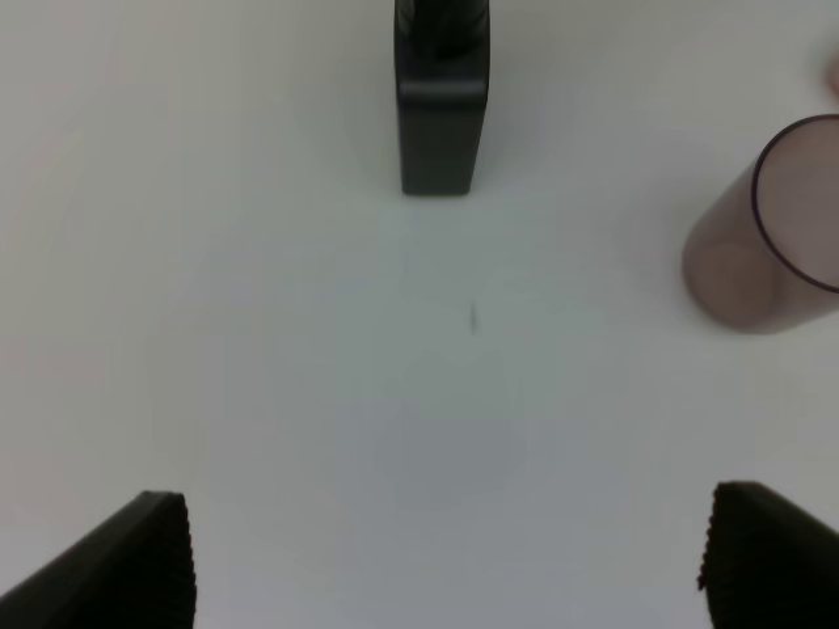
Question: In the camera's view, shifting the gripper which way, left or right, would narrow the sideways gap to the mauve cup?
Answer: right

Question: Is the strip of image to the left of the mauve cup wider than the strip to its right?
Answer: yes

